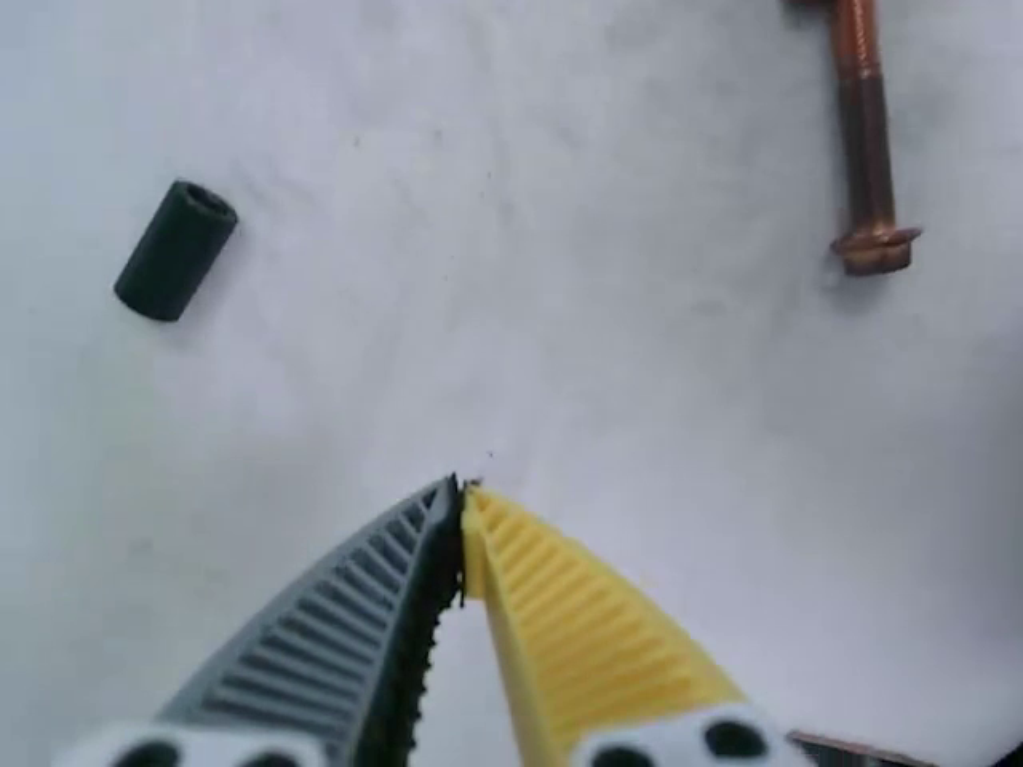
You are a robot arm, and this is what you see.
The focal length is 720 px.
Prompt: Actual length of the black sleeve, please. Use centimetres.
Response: It comes to about 4.2 centimeters.

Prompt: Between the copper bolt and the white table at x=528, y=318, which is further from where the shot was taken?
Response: My answer is the white table.

